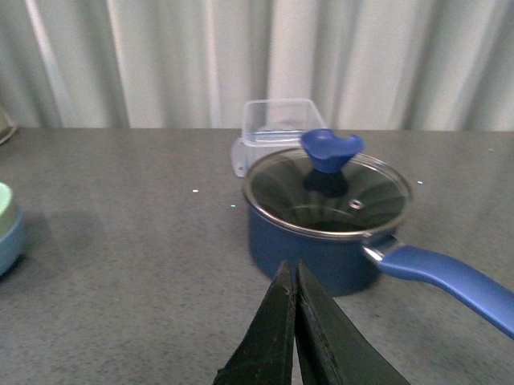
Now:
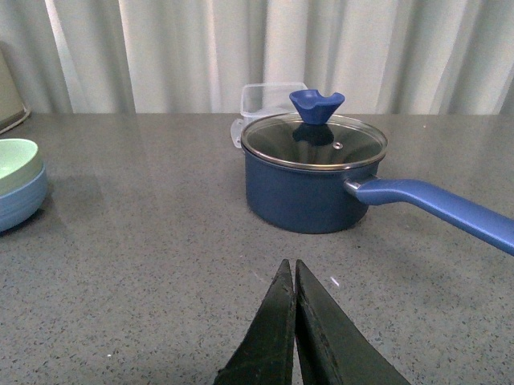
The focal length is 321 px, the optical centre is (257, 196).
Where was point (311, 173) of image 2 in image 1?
[324, 240]
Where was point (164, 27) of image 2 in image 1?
[159, 37]
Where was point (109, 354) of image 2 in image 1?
out of view
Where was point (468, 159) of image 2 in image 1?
[492, 190]
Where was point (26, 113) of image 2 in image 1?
[12, 129]
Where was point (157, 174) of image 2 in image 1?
[150, 210]
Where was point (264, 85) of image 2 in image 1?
[268, 101]
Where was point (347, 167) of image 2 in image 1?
[366, 234]
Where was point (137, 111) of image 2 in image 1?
[131, 126]
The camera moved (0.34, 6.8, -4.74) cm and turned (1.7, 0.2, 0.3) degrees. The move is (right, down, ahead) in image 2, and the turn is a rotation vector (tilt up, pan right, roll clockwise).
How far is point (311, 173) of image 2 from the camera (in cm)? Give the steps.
In image 1: (324, 240)
Lens distortion: small
Without the rotation = (324, 240) rotated by (-1.7, -0.2, -0.3) degrees = (323, 249)
Disparity in y = 249 − 173 = 76 px
Pixels from centre = 249 − 196 = 53 px
Depth = (focal length × move down − pixels from centre × move ahead) / disparity = (321 × 6.8 − 53 × (-4.74)) / 76 = (2182.8 − (-251.22)) / 76 = 2434.02 / 76 = 32.0 cm
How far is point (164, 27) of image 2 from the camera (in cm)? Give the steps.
In image 1: (159, 37)
Lens distortion: small
Without the rotation = (159, 37) rotated by (-1.7, -0.2, -0.3) degrees = (158, 49)
Disparity in y = 49 − 27 = 22 px
Pixels from centre = 49 − 196 = -147 px
Depth = (focal length × move down − pixels from centre × move ahead) / disparity = (321 × 6.8 − (-147) × (-4.74)) / 22 = (2182.8 − 696.78) / 22 = 1486.02 / 22 = 67.5 cm
